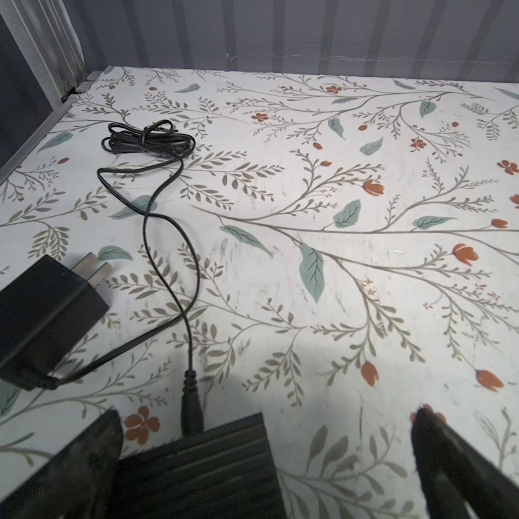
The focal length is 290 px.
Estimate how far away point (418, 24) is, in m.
0.319
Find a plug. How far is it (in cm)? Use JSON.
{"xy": [22, 332], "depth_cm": 12.7}
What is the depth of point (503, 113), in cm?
28.1
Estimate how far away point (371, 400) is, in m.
0.136
